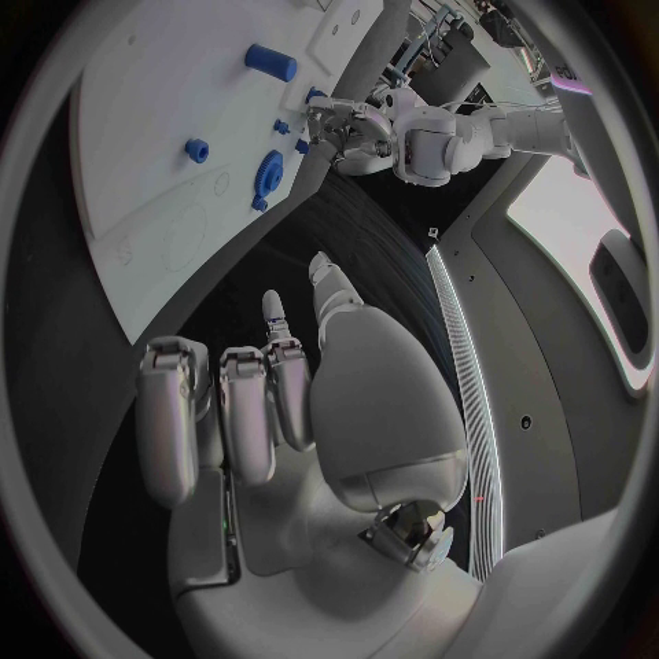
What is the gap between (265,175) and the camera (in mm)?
217

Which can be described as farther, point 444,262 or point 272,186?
point 444,262

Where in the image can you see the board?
(143, 165)

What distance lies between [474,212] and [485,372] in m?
2.171

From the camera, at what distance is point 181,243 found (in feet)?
0.479

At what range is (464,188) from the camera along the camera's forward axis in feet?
6.886

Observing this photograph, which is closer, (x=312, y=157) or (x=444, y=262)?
(x=312, y=157)

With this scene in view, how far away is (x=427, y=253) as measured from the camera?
2703 millimetres

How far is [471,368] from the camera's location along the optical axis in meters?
1.267

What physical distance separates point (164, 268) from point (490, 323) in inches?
82.71

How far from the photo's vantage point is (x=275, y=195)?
0.323 m

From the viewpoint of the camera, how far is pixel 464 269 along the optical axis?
1869mm

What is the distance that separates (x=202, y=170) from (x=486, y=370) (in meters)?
1.879

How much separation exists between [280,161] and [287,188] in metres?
0.142

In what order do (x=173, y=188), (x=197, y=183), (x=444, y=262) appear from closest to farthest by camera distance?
(x=173, y=188)
(x=197, y=183)
(x=444, y=262)

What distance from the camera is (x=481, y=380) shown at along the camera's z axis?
1.155 m

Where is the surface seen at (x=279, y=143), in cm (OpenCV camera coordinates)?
(-6.6, -22.0, 21.5)

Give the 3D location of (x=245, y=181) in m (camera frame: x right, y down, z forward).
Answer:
(-0.103, -0.153, 0.198)
